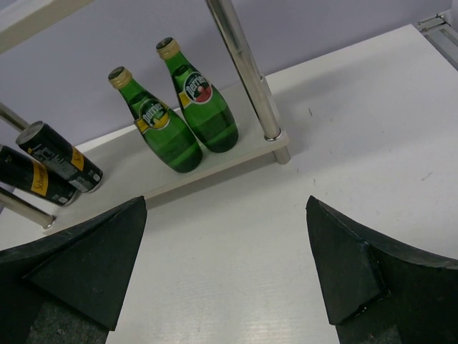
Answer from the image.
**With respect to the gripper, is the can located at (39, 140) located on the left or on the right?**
From what I can see, left.

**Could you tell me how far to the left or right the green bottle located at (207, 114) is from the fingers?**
3.6 centimeters to the left, roughly.

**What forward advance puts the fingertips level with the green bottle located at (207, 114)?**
Estimated 24.1 centimeters.

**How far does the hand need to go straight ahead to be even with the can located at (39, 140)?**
Something like 24.1 centimeters.

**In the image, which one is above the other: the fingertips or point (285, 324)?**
The fingertips appear above point (285, 324) in the image.

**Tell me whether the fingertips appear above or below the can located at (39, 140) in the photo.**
In the photo, the fingertips are below the can located at (39, 140).

